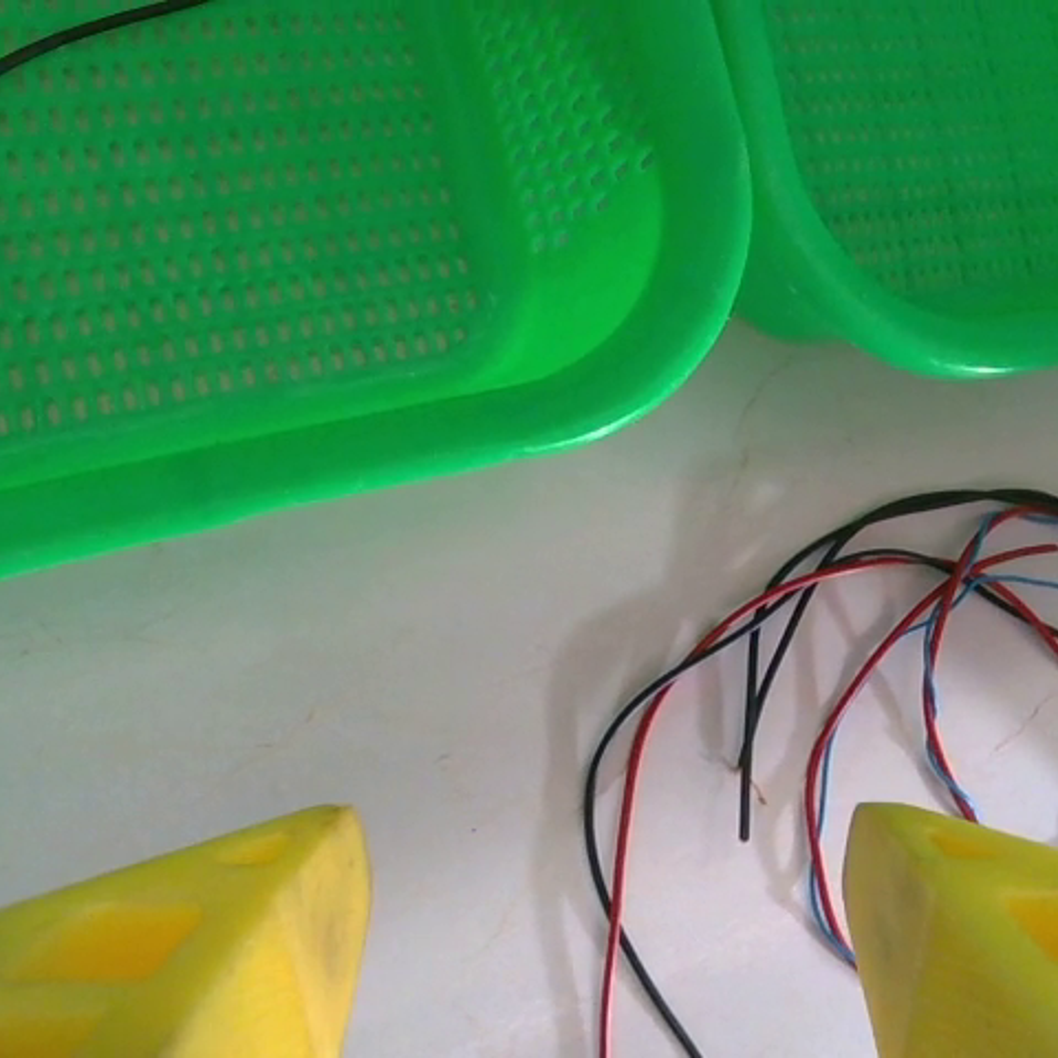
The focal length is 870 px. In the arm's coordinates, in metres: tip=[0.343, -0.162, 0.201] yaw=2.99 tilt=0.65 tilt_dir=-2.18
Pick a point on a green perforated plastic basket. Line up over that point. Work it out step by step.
Green perforated plastic basket: pixel (283, 265)
Spot straight below the gripper: (418, 716)
Error right in the image: about -0.042 m
Error up in the image: about 0.137 m
Image right, in the arm's axes = (cos(yaw), sin(yaw)) = (cos(2.99), sin(2.99)) = (-0.989, 0.151)
Image up, in the arm's axes = (-sin(yaw), cos(yaw)) = (-0.151, -0.989)
Move = error right * image right + error up * image up = -0.042 * (-0.989, 0.151) + 0.137 * (-0.151, -0.989) = (0.021, -0.142) m
Target = tip + move = (0.343, -0.162) + (0.021, -0.142) = (0.364, -0.304) m
Length of the move = sqrt(0.021^2 + (-0.142)^2) = 0.144 m
Lined up already (within 0.02 m)? 0.144 >= 0.02, so no
